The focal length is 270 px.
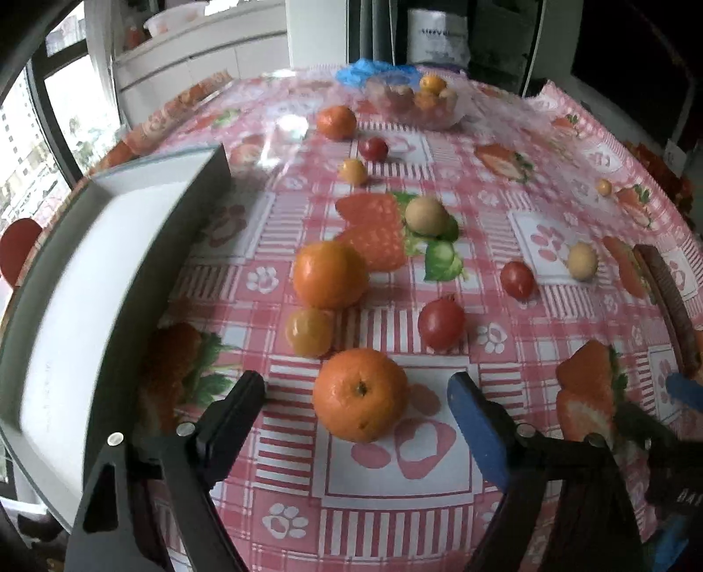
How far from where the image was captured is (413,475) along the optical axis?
0.328 ft

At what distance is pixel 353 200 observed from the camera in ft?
0.617

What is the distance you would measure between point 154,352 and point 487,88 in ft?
2.457

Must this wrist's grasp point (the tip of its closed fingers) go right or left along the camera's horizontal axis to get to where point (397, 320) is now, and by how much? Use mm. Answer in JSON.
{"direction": "right", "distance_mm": 23}

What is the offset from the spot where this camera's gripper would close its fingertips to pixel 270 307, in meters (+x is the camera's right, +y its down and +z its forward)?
(-0.045, -0.031, 0.012)

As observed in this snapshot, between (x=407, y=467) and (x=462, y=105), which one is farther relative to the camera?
(x=462, y=105)

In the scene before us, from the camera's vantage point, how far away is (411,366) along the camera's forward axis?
12.7 cm

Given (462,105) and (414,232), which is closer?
(414,232)

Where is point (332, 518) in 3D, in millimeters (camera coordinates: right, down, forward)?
(-9, 94, 89)

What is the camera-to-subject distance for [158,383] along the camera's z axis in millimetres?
117

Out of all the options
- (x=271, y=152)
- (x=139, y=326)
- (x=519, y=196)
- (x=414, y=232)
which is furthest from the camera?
(x=271, y=152)

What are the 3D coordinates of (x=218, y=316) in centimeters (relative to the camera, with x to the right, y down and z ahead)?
(-7.7, 0.8, 13.9)

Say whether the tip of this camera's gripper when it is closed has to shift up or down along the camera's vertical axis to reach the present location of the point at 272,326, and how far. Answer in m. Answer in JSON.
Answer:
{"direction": "up", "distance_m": 0.021}

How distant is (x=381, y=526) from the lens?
0.088m

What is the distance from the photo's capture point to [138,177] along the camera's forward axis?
197mm

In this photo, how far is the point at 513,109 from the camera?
1.202 feet

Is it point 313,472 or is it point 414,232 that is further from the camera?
point 414,232

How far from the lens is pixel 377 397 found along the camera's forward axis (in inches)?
3.58

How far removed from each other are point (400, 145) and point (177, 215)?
21.2 cm

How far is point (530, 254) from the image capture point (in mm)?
165

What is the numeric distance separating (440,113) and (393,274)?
0.229m

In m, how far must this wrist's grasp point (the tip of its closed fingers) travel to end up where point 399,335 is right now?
0.029

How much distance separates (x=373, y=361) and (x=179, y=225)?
14.8 cm

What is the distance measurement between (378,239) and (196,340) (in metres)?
0.125

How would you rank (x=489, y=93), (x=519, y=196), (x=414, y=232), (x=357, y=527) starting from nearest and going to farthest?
(x=357, y=527), (x=414, y=232), (x=519, y=196), (x=489, y=93)

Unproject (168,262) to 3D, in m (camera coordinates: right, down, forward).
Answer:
(-0.116, -0.024, 0.139)

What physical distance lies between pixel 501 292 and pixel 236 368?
0.156m
